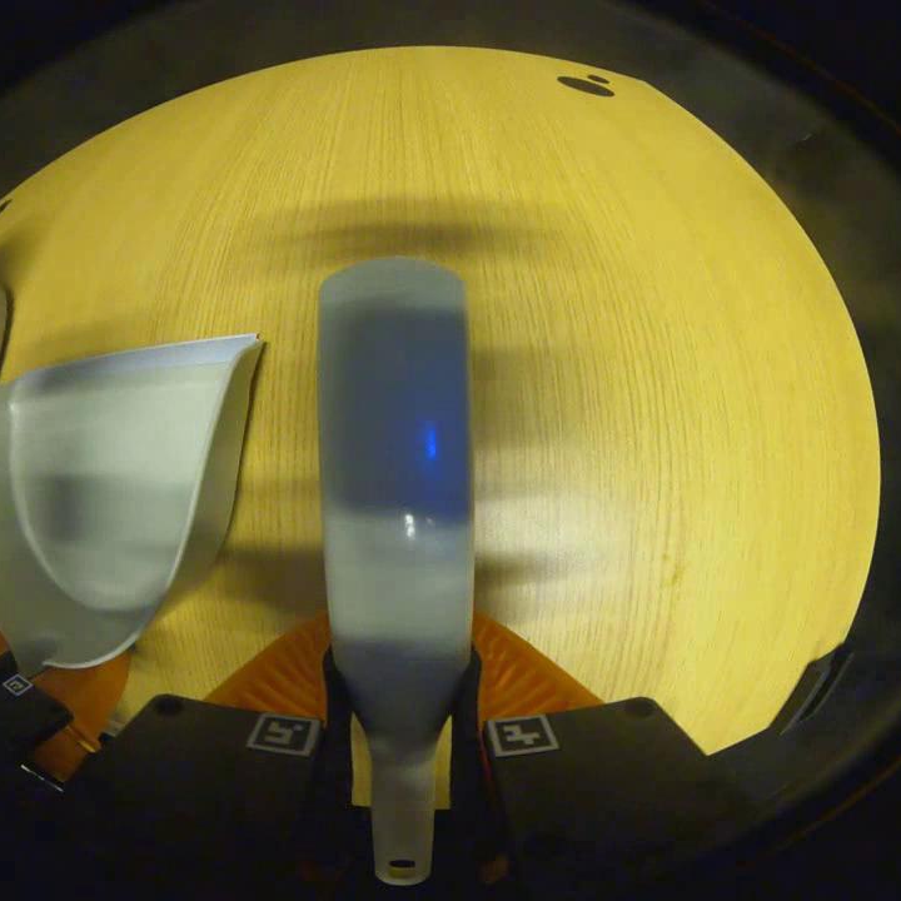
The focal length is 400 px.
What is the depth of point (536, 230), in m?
0.150
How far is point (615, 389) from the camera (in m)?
0.142
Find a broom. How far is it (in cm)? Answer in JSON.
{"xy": [396, 501], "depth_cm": 8.7}
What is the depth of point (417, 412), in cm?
8.8
